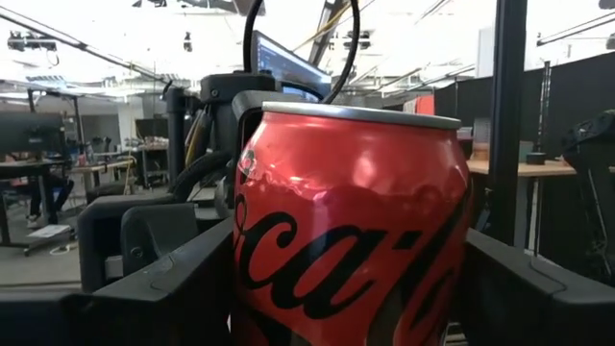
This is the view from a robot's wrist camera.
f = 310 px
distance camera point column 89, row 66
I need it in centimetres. 464.9 centimetres.
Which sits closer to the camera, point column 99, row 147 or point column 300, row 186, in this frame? Point column 300, row 186.
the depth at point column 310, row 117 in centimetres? 7.1 centimetres.
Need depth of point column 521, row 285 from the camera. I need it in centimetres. 6.5 centimetres.
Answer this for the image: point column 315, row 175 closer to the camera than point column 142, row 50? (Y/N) Y.
